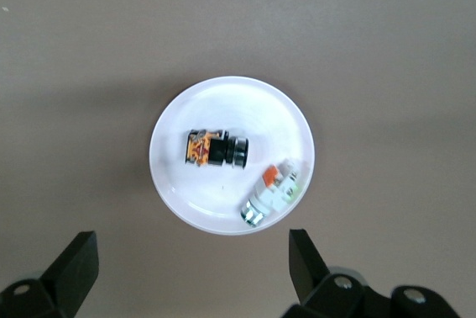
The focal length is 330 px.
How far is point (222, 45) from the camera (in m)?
0.36
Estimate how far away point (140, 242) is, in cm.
40.6
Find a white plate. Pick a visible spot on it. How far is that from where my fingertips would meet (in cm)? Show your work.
Where the fingertips would meet: pixel (192, 235), depth ≈ 16.4 cm
White plate: pixel (207, 195), depth ≈ 39.0 cm
Forward = object depth − fingertip depth = 39.0 − 16.4 = 22.6 cm
Right of the fingertips ≈ 0.3 cm
Down from the fingertips ≈ 3.4 cm
Straight-line distance = √(forward² + right² + down²) = √(22.6² + 0.3² + 3.4²) = 22.9 cm
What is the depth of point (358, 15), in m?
0.35
